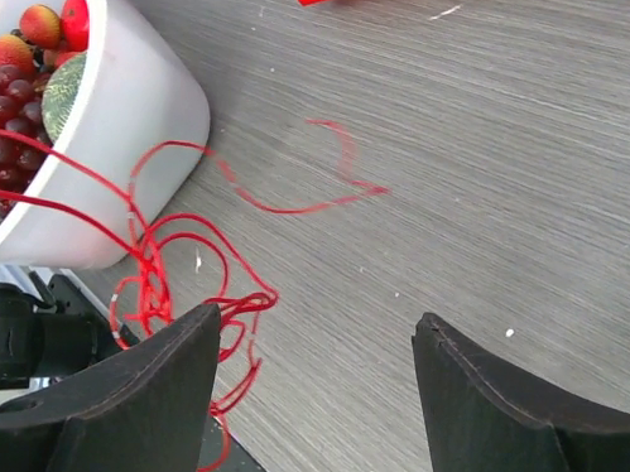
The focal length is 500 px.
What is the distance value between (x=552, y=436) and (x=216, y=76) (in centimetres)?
48.4

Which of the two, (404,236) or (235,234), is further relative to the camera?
(235,234)

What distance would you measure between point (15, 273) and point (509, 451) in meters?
0.65

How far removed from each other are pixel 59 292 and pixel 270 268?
28.2 centimetres

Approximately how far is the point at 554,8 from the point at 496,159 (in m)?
0.11

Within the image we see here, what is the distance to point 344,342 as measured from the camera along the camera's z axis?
0.36 meters

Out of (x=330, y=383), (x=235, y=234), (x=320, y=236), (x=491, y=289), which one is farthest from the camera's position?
(x=235, y=234)

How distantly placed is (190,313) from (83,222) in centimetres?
32.9

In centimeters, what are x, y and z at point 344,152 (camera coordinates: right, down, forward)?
(2.3, -6.6, 39.7)

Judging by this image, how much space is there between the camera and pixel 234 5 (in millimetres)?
498

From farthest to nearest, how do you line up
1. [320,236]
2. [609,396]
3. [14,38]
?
[14,38]
[320,236]
[609,396]

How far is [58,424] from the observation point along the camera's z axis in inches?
2.40

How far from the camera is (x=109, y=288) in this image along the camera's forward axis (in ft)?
1.68

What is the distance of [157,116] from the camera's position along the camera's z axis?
40.7 cm

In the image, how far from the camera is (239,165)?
0.45 m

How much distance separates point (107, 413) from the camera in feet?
0.24

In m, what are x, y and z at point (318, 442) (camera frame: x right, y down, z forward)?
(0.003, 0.152, 0.357)

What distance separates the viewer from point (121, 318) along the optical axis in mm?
496

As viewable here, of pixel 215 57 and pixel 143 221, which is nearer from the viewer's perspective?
pixel 143 221

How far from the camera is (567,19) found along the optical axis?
326 millimetres

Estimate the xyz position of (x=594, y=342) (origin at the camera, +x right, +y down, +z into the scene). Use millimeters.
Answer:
(162, 62, 280)

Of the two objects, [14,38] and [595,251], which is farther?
[14,38]
